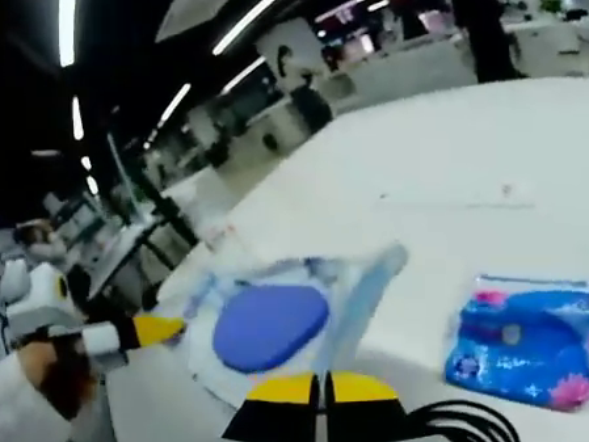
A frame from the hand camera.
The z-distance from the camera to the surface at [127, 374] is 0.421 m.
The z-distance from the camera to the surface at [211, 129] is 5.038 m.
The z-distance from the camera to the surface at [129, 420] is 0.309 m.
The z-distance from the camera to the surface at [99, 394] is 0.395 m.
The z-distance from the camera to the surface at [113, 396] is 0.384 m.
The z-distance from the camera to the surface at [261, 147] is 5.045 m.
